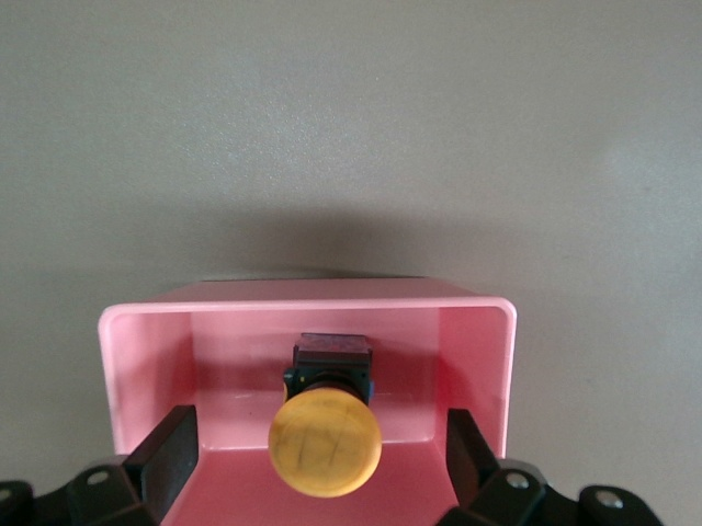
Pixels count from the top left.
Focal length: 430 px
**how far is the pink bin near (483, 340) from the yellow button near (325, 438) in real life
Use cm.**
Estimated: 7.6 cm.

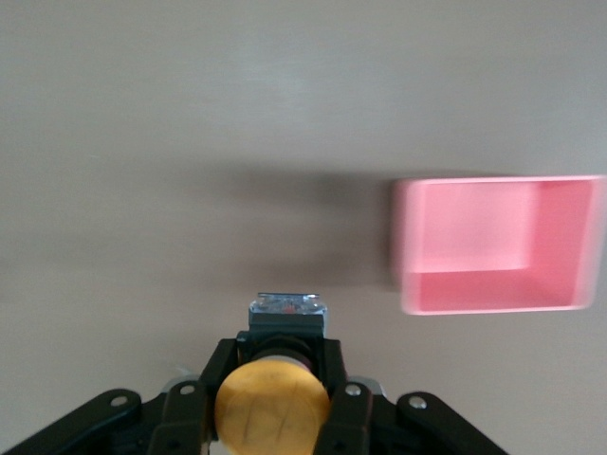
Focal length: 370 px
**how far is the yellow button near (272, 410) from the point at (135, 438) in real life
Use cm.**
Estimated: 4.0 cm.

